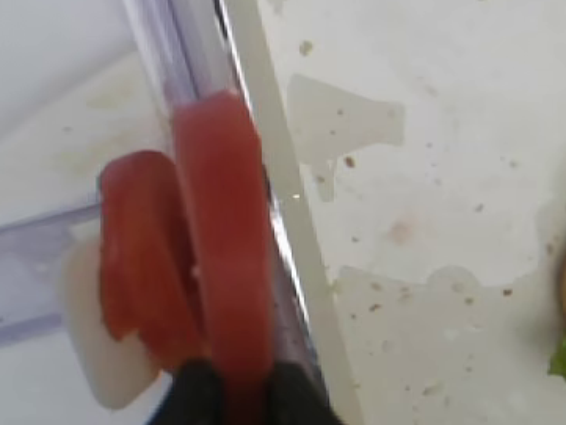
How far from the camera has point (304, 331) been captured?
0.23 metres

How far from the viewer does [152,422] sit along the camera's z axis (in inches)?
3.75

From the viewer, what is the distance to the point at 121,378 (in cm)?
17.0

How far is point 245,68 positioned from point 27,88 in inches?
2.30

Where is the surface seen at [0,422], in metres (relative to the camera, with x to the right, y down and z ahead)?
(-0.087, 0.065, 0.231)

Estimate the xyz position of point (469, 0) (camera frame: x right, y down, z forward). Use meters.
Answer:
(0.047, -0.054, 0.203)

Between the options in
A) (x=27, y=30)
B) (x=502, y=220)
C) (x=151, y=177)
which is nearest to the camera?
(x=151, y=177)

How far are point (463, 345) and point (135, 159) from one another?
0.12m

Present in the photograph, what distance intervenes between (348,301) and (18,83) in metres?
0.11

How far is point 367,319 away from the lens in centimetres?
22.7

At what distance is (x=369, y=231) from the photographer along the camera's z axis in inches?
8.62

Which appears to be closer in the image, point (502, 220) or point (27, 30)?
point (27, 30)

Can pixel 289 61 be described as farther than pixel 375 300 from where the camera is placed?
No

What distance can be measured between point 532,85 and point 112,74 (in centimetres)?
11.2

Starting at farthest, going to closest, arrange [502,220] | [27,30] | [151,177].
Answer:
[502,220] → [27,30] → [151,177]

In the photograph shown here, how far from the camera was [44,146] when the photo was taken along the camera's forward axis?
0.683 ft

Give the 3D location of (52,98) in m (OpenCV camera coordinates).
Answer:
(-0.062, -0.031, 0.205)

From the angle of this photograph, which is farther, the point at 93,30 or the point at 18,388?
the point at 18,388

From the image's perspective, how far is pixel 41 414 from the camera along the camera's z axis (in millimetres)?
231

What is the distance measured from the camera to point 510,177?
0.22 m

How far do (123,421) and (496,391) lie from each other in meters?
0.11

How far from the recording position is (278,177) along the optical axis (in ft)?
0.70

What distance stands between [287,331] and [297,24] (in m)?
0.09
